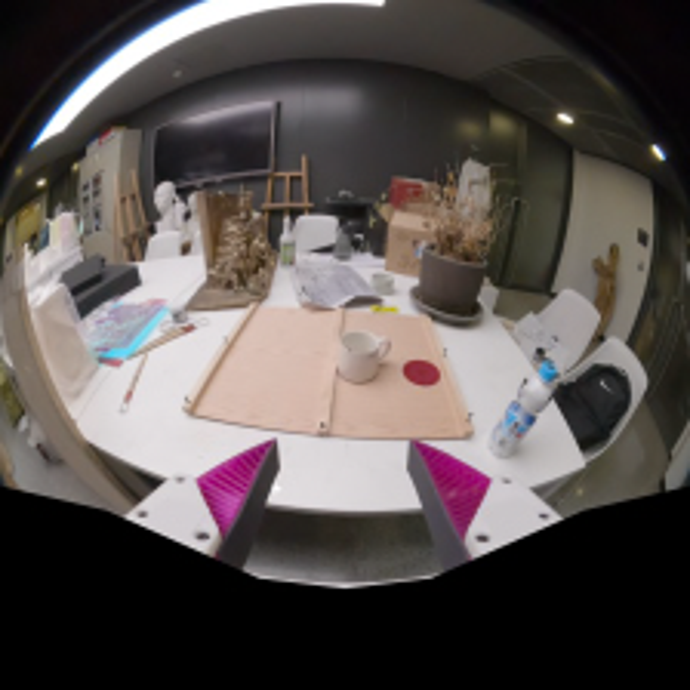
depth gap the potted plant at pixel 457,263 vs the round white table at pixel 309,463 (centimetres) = 31
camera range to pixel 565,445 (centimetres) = 42
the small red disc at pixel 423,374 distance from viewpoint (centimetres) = 61
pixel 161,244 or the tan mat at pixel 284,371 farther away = pixel 161,244
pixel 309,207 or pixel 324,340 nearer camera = pixel 324,340
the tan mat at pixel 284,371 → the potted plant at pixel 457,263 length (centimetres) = 57
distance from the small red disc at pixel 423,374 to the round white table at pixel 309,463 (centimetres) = 34
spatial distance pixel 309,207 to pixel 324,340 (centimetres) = 228
